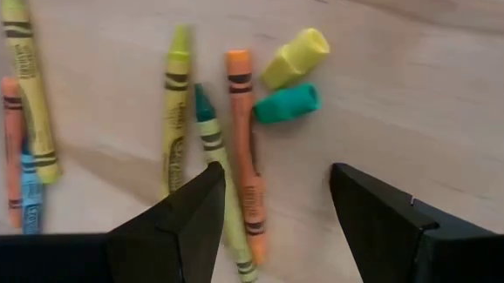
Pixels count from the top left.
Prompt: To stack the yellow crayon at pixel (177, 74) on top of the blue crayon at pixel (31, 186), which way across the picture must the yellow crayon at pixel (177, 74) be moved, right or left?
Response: Left.

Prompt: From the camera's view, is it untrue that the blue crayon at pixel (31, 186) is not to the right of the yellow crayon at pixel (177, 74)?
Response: No.

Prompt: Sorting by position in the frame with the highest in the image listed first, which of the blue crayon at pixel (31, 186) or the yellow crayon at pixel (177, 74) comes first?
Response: The yellow crayon.

